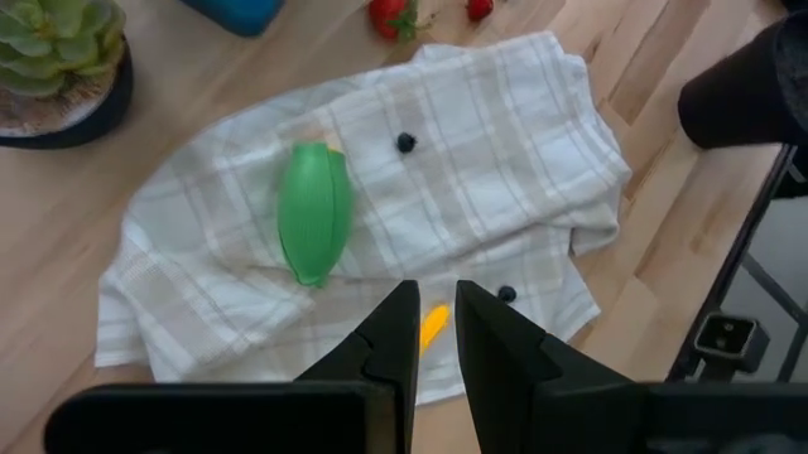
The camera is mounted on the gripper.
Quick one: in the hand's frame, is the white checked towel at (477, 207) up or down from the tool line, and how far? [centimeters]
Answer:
4.0 cm down
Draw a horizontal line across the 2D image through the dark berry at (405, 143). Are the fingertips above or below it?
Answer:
below
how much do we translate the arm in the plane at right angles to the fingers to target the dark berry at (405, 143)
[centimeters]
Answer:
1.1 cm to the left / 1.3 cm up
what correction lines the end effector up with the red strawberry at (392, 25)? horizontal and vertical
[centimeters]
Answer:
2.3 cm to the left / 9.8 cm up
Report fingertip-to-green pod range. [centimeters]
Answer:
15.6 cm
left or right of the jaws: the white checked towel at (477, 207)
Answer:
right
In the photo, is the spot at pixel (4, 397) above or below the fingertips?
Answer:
below
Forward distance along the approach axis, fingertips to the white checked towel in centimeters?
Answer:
22.2 cm
